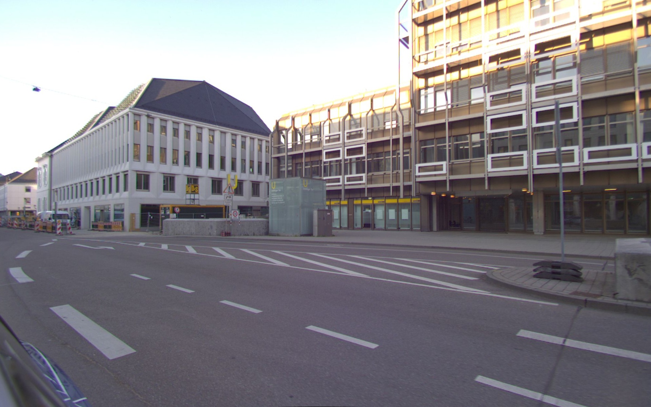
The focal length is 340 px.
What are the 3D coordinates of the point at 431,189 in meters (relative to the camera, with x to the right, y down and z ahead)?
(8.39, -0.94, 25.59)

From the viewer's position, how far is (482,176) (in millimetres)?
22467

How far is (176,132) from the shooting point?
41517 mm

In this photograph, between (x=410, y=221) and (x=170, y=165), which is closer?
(x=410, y=221)

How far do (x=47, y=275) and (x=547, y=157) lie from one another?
81.7 feet

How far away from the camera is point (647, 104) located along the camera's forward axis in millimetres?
18436

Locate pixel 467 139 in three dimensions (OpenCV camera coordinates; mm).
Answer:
(11139, -4624, 25657)

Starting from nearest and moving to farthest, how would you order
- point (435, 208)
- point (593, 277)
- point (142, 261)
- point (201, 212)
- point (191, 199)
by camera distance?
1. point (593, 277)
2. point (142, 261)
3. point (435, 208)
4. point (201, 212)
5. point (191, 199)

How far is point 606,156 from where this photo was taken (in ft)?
63.8

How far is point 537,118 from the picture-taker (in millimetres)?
21539

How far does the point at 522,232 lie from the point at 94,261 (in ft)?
93.0

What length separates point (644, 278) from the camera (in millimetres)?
4717

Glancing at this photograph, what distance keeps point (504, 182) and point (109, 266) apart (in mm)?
22615

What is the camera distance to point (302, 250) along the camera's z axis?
14602 mm

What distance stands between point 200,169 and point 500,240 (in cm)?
3517

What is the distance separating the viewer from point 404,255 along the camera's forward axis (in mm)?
12563

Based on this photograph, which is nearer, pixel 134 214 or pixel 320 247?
pixel 320 247

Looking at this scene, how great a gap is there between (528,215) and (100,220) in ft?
156

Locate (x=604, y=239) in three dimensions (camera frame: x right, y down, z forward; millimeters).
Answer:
(16955, 2171, 20232)

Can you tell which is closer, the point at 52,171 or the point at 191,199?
the point at 191,199

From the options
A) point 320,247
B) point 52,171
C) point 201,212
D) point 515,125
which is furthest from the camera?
point 52,171

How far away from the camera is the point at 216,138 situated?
44.9m

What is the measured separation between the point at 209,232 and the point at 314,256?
13956mm
